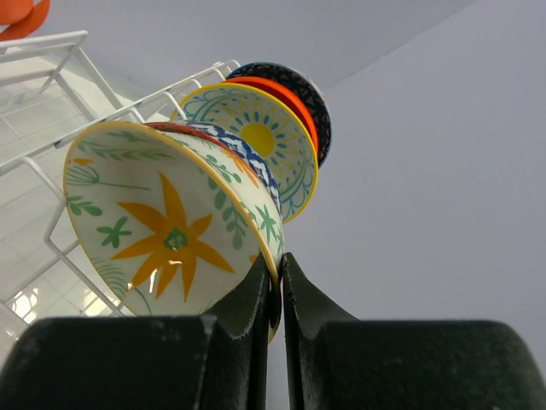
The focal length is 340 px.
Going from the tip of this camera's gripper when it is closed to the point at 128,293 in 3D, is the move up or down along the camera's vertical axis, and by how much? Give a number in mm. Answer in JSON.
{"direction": "down", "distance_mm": 27}

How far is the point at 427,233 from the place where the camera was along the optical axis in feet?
1.626

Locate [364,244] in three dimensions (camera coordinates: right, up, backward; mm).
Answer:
(139, -56, -550)

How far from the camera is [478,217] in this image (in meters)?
0.462

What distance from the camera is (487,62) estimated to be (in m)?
0.497

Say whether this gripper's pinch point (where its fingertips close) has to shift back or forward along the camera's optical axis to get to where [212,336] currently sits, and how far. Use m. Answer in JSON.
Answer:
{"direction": "back", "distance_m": 0.111}

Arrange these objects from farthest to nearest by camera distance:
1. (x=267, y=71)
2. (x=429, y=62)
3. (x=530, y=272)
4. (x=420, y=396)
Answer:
(x=429, y=62) > (x=530, y=272) > (x=267, y=71) > (x=420, y=396)

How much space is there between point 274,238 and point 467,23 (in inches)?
22.89

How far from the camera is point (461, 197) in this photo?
0.480 m

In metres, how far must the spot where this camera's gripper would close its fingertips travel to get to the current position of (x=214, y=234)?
0.047

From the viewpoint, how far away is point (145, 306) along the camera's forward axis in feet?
0.599

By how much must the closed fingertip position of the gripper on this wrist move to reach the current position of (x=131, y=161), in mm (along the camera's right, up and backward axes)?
(-68, 41, -7)

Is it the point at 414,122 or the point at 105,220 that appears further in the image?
the point at 414,122

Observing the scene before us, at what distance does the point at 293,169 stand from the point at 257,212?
15.9cm

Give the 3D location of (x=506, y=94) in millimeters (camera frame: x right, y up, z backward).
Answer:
(324, 166, -474)

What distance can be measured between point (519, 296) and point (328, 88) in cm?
47.0

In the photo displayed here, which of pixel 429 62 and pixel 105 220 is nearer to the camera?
pixel 105 220

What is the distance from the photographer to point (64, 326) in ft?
0.110

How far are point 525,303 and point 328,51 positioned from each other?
473mm

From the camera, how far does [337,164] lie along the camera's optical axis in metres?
0.613

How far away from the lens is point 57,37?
0.327 m

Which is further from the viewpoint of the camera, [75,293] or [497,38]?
[497,38]

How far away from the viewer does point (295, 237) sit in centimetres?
62.9

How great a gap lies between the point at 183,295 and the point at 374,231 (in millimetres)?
413

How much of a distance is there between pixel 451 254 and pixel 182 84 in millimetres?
412

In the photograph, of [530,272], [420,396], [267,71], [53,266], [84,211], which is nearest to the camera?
[420,396]

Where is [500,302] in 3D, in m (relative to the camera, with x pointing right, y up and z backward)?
(0.284, -0.119, -0.427)
